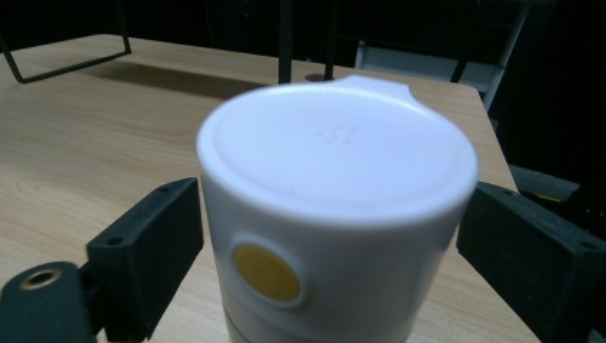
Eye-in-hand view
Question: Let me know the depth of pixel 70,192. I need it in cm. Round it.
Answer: approximately 18 cm

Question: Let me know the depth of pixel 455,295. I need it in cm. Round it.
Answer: approximately 13 cm

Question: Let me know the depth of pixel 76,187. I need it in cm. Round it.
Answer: approximately 18 cm

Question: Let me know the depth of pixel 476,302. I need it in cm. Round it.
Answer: approximately 13 cm

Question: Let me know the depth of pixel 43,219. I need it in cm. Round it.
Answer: approximately 16 cm

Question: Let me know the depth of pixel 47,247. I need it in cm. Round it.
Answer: approximately 14 cm

